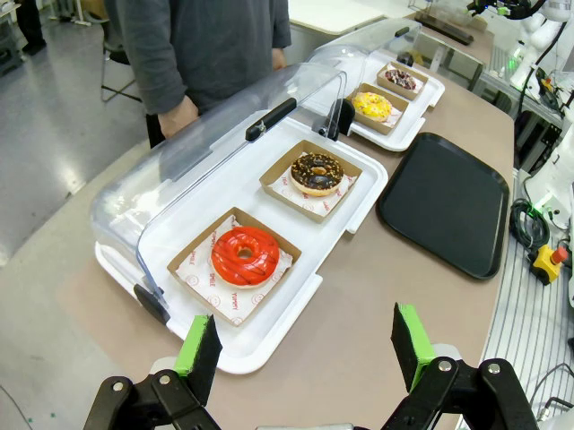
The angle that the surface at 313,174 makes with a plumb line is 86°.
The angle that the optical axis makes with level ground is 52°.
